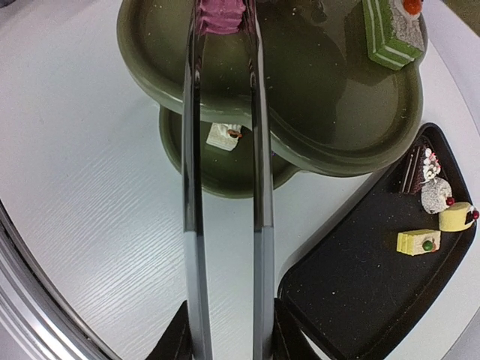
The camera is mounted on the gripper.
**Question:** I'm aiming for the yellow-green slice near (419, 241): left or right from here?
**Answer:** right

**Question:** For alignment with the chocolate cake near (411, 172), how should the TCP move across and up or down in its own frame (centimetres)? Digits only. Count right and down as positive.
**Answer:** 24.4, 3.3

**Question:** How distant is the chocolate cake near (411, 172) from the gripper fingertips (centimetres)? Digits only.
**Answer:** 32.1

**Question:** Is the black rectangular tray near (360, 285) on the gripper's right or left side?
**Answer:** right

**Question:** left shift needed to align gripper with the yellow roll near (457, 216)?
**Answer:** no

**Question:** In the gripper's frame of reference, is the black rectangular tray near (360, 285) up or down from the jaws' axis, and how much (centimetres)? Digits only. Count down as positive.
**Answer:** 16.9

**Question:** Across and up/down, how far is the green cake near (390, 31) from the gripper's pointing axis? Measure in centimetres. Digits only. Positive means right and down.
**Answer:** 10.1, -11.8

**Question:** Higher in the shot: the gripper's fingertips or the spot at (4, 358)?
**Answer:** the gripper's fingertips

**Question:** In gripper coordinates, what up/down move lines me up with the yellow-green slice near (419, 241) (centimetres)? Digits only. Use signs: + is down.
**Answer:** 10.7

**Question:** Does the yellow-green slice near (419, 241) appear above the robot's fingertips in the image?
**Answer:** yes

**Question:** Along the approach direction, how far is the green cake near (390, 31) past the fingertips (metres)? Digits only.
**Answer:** 0.092

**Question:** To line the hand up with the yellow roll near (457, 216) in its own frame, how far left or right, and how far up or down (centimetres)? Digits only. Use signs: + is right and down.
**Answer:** 33.9, 8.7

